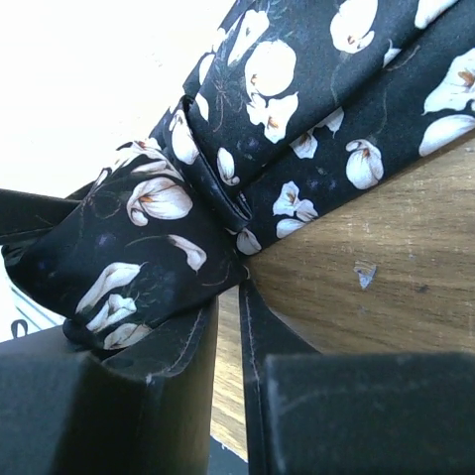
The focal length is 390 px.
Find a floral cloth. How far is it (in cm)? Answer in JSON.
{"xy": [313, 98], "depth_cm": 9.5}
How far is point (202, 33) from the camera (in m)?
0.134
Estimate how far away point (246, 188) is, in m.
0.126
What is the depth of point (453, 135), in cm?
8.4
